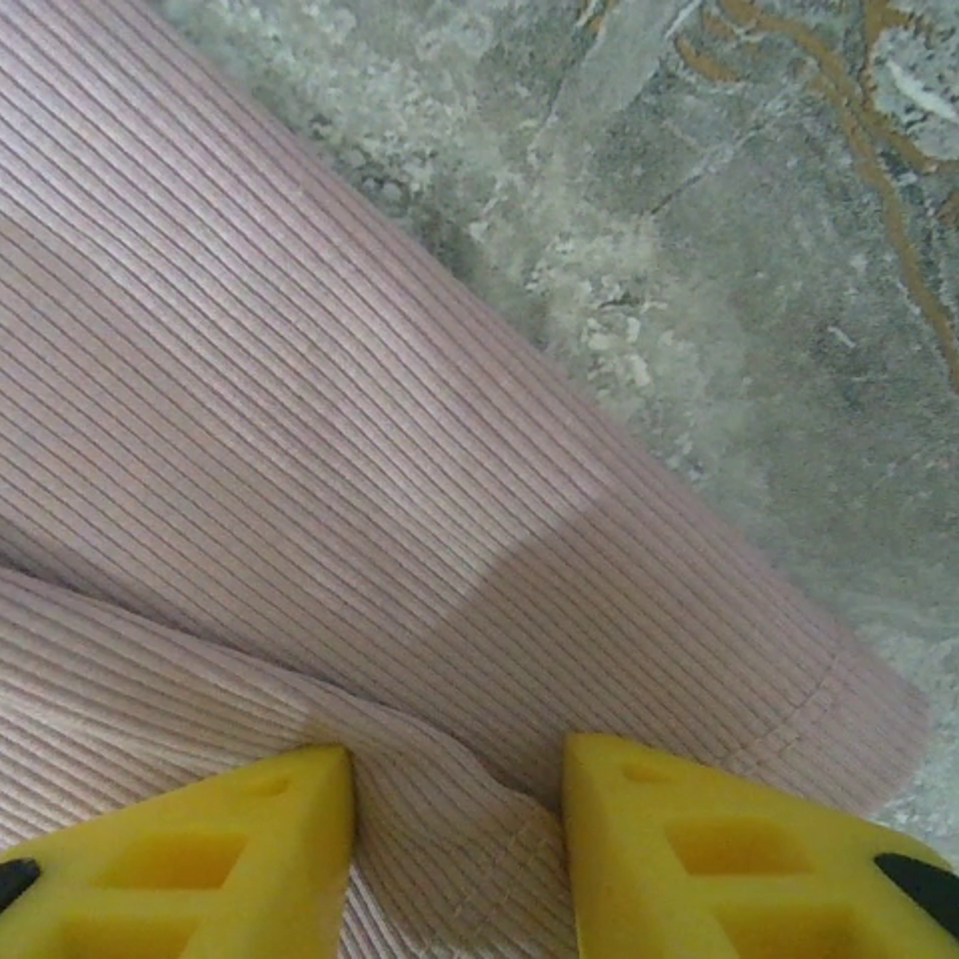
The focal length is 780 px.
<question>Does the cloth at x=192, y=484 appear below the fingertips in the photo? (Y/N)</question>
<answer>N</answer>
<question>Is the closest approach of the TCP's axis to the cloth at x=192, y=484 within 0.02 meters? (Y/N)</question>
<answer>N</answer>
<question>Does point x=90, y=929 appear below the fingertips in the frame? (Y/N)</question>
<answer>Y</answer>
